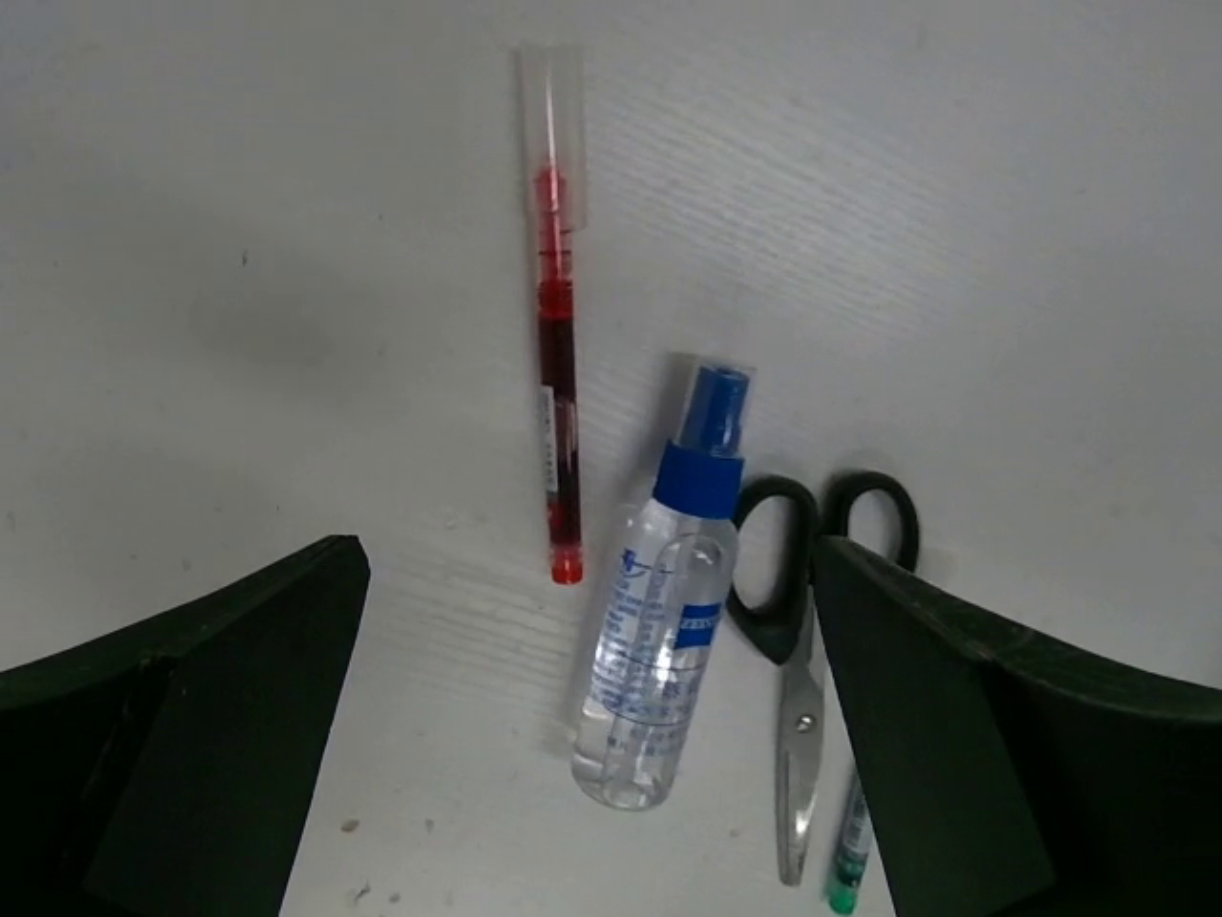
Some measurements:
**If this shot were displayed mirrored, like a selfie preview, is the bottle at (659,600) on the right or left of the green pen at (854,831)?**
right

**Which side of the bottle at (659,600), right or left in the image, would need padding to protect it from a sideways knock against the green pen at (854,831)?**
right

